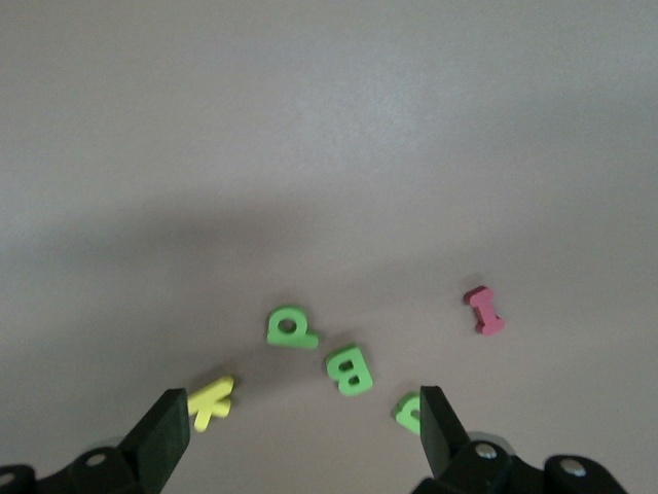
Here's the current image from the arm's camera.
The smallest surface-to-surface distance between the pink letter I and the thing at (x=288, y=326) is 99 mm.
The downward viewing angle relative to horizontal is 77°.
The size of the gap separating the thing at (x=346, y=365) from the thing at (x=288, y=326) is 13 mm.
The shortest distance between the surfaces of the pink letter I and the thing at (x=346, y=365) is 76 mm.
